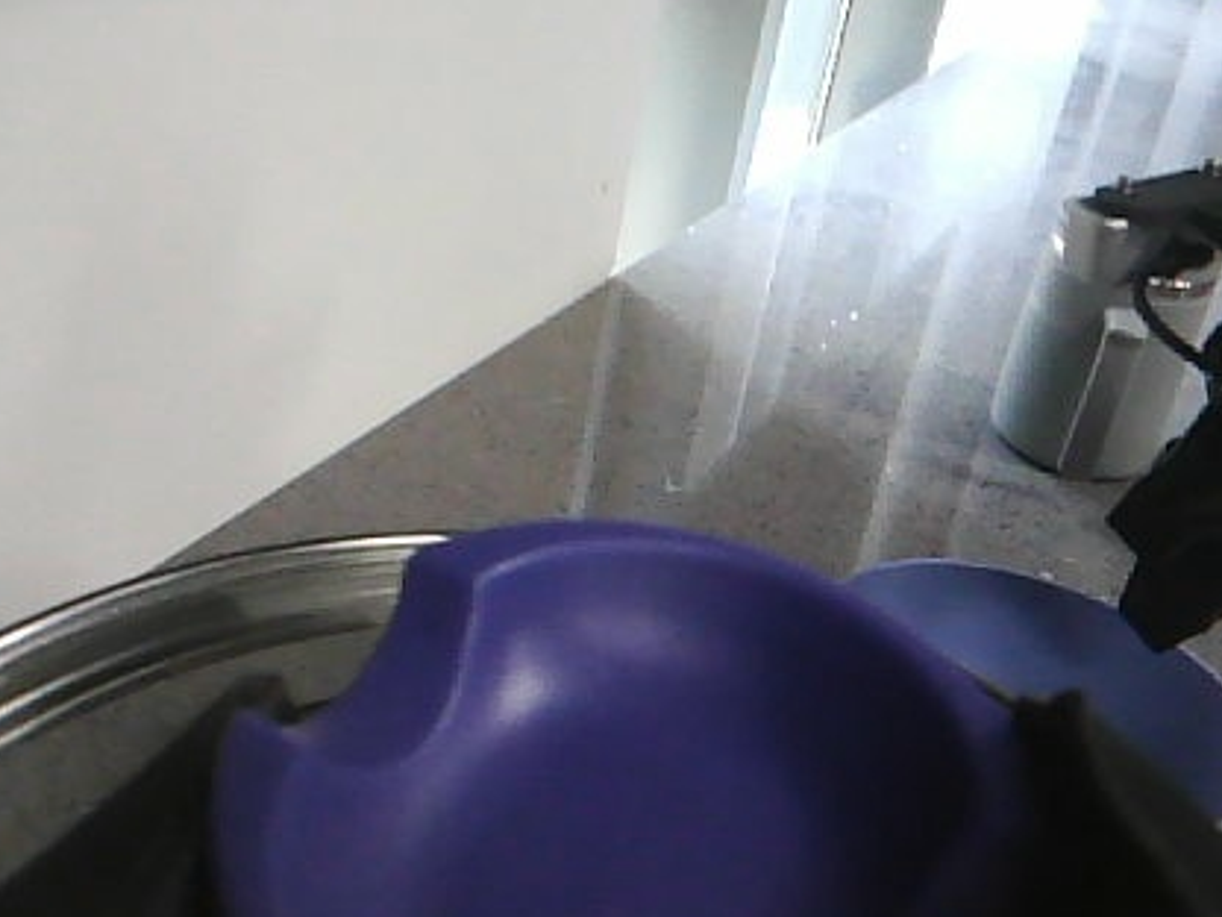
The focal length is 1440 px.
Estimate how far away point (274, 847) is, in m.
0.09
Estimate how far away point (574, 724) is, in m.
0.11
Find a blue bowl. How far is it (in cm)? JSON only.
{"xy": [641, 856], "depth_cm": 9.9}
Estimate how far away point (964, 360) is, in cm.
82.4
